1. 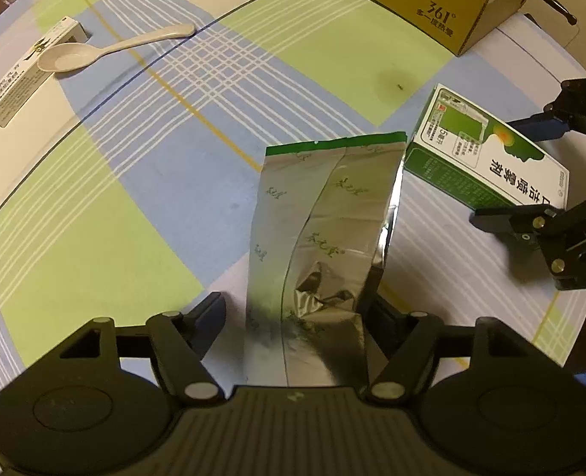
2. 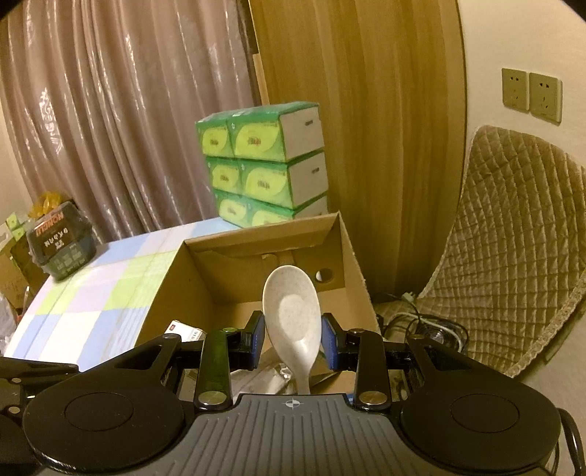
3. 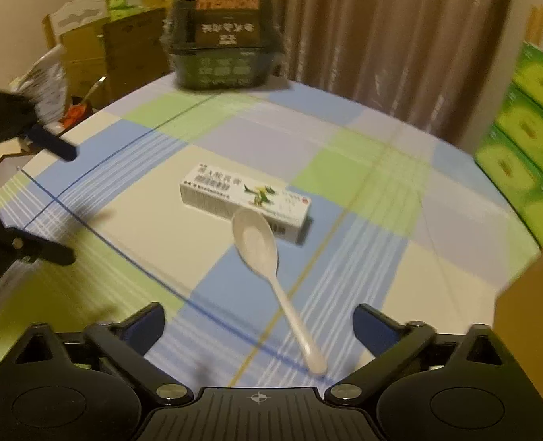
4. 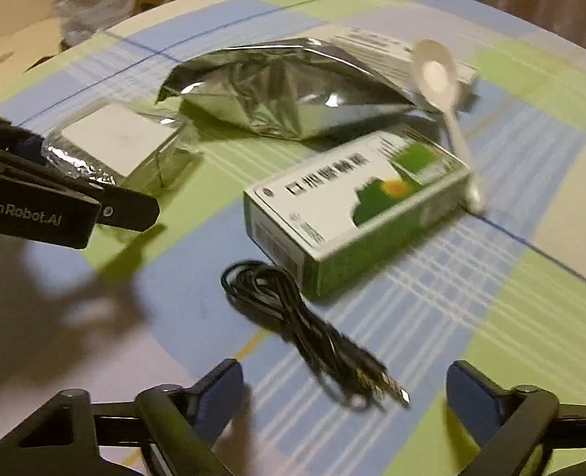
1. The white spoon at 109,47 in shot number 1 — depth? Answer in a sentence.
Seen from the camera, the white spoon at 109,47 in shot number 1 lies at a depth of 214 mm.
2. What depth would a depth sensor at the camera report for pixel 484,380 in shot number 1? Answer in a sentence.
In camera coordinates, pixel 484,380 in shot number 1 has a depth of 58 mm.
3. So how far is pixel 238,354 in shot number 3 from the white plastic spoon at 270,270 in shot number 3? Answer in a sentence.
The 3D distance between pixel 238,354 in shot number 3 and the white plastic spoon at 270,270 in shot number 3 comes to 78 mm.
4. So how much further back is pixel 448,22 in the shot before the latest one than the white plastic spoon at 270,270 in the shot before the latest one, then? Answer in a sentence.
Seen from the camera, pixel 448,22 in the shot before the latest one lies further off than the white plastic spoon at 270,270 in the shot before the latest one by about 584 mm.
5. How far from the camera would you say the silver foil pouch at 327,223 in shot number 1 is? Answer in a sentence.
The distance from the camera to the silver foil pouch at 327,223 in shot number 1 comes out to 116 mm.
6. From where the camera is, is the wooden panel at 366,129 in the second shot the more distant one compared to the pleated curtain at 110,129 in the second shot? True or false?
False.
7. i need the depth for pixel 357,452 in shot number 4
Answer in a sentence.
The distance between the lens and pixel 357,452 in shot number 4 is 148 mm.
